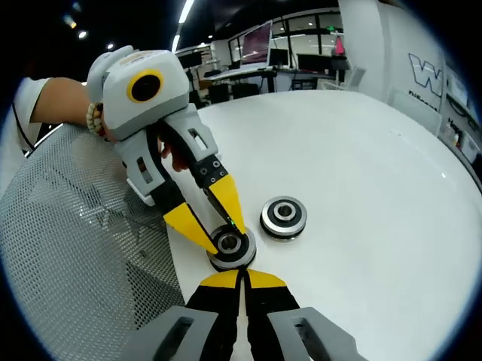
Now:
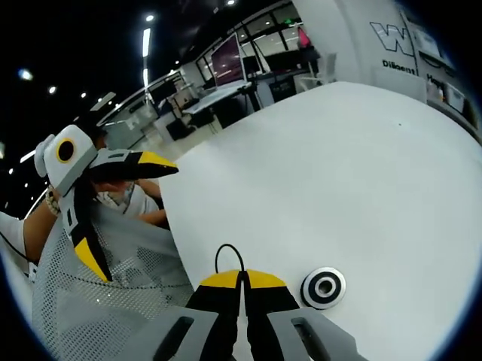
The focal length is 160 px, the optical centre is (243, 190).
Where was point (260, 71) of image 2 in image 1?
[288, 66]
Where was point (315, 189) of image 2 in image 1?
[299, 151]
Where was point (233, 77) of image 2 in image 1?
[257, 59]
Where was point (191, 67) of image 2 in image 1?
[222, 44]
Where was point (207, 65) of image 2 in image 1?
[238, 47]
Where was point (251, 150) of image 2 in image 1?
[254, 117]
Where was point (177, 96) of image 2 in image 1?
[200, 69]
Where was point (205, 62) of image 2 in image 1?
[238, 43]
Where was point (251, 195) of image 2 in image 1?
[242, 145]
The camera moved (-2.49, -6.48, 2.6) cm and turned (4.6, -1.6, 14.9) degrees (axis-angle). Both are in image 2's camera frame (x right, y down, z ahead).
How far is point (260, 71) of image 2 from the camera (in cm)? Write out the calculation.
Match in image 1: (288, 66)
Lens distortion: too large to triangulate
Depth by eye ~ 221.6 cm
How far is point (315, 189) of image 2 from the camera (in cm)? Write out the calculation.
Match in image 1: (299, 151)
Lens distortion: too large to triangulate
Depth by eye ~ 22.1 cm
